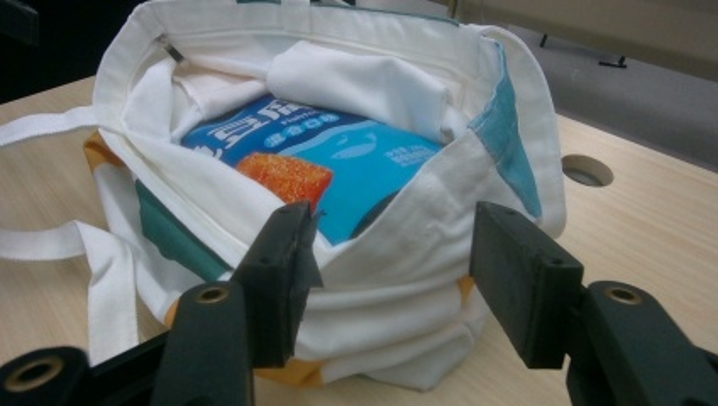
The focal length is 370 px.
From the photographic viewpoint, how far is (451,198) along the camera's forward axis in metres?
0.162

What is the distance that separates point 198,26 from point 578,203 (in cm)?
37.2

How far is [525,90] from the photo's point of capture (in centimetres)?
24.1

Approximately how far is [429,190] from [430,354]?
4.01 inches

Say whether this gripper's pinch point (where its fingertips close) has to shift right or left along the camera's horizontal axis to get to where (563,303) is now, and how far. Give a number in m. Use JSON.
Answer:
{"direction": "right", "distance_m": 0.031}

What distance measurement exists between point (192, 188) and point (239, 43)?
18.4cm

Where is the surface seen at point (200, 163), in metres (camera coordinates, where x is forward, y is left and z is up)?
(0.208, 0.089, 0.023)

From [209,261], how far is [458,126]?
16.5cm

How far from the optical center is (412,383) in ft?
0.697

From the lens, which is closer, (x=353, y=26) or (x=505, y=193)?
(x=505, y=193)

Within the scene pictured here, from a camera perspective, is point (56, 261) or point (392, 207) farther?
point (56, 261)

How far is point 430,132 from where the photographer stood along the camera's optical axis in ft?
0.809

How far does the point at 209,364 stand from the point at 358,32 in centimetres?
28.9

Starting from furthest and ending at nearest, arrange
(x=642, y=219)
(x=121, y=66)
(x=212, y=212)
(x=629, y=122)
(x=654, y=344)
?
1. (x=629, y=122)
2. (x=642, y=219)
3. (x=121, y=66)
4. (x=212, y=212)
5. (x=654, y=344)

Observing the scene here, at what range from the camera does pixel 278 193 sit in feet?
0.687

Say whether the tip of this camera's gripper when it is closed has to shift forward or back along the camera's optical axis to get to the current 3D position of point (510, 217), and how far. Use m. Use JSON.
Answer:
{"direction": "back", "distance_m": 0.021}

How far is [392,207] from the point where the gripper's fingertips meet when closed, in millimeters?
41

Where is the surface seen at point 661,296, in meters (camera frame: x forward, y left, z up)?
(0.268, -0.224, -0.068)

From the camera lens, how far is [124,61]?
10.99 inches

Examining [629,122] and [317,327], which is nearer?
[317,327]

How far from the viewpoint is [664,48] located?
1444 mm

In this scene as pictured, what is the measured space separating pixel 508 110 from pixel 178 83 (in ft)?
0.887

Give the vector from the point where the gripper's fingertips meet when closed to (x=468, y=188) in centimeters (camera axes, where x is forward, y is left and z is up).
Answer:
(5.0, -4.0, 1.5)

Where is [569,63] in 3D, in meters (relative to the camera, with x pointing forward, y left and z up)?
(2.205, -1.284, 0.853)

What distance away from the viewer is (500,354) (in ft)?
0.762

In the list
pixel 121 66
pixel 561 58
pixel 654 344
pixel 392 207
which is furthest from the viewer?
pixel 561 58

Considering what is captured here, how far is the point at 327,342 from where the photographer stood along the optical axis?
162 mm
